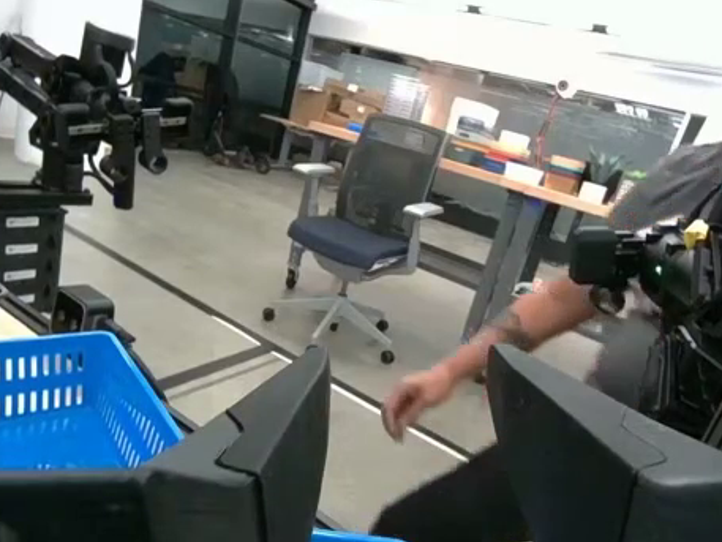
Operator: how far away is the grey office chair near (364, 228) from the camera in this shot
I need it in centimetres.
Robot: 275.6 centimetres
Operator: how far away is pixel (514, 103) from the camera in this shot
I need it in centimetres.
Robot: 437.9 centimetres
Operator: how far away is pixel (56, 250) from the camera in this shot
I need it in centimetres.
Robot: 84.5 centimetres
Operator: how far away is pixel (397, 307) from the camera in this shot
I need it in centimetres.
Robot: 362.9 centimetres
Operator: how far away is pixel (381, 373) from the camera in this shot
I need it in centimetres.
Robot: 267.1 centimetres
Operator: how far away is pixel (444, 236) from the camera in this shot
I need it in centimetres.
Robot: 499.3 centimetres
